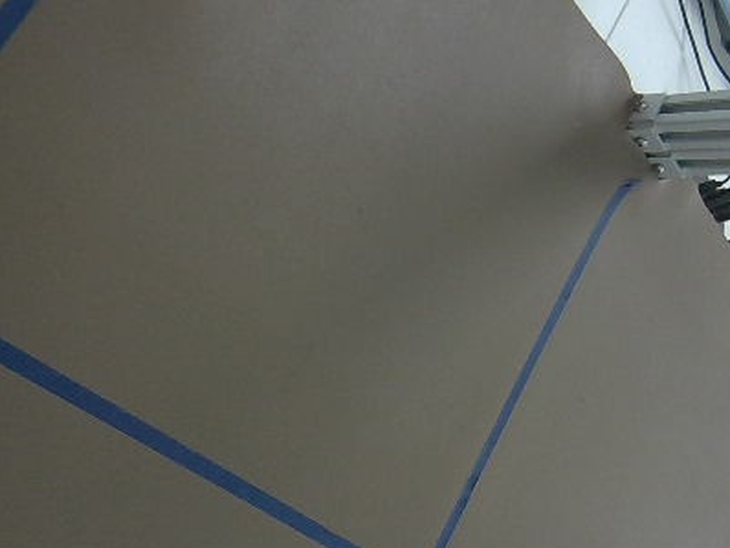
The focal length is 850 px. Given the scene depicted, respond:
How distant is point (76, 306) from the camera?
0.407 metres

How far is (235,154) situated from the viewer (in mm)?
453

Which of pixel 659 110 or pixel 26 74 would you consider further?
pixel 659 110

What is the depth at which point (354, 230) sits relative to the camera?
19.86 inches

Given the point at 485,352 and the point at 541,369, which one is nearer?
the point at 485,352

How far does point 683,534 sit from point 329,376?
446mm

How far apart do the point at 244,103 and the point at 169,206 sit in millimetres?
69

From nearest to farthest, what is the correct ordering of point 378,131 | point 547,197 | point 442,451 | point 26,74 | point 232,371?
point 26,74, point 232,371, point 378,131, point 442,451, point 547,197

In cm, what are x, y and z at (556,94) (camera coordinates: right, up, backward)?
(13.3, 12.4, -60.2)

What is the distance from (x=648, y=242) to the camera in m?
0.687

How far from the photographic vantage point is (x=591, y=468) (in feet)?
2.193

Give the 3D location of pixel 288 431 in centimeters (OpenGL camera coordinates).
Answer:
(-4.4, -9.1, -48.7)

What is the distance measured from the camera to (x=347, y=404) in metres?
0.512

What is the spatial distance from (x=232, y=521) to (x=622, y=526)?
0.383 meters

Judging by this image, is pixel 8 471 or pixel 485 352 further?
pixel 485 352

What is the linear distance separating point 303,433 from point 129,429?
0.107 metres

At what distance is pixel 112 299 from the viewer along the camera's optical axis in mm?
418

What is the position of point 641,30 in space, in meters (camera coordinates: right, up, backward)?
(0.263, 0.231, -0.827)

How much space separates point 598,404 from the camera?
26.20 inches

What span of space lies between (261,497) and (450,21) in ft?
1.015

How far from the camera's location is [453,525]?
0.576 metres

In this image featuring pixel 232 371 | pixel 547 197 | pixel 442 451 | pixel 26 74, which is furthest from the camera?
pixel 547 197

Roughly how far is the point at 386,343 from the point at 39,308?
0.210 meters
